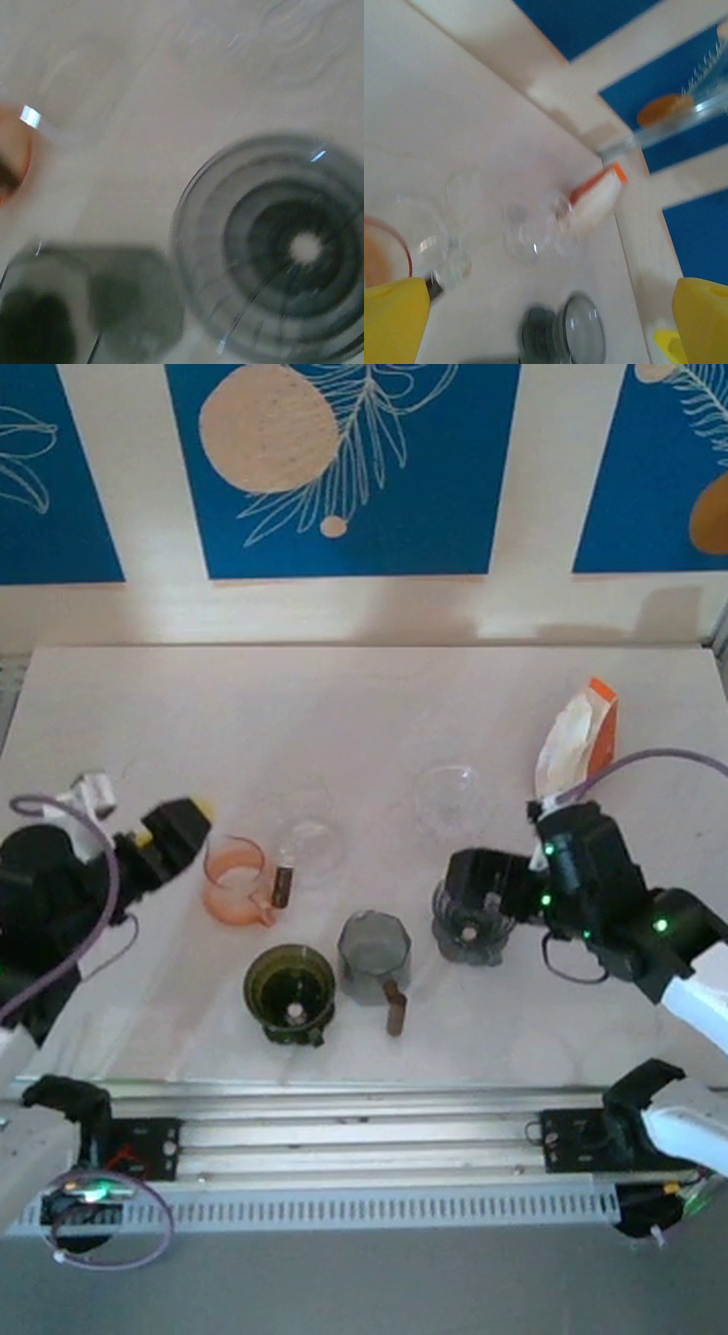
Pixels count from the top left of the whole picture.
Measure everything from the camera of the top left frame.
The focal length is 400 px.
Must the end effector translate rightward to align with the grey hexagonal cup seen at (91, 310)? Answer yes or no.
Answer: no
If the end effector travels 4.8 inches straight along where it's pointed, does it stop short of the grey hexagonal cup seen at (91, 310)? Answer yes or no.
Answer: no
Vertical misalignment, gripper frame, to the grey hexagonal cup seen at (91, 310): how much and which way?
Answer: down by 3.2 inches
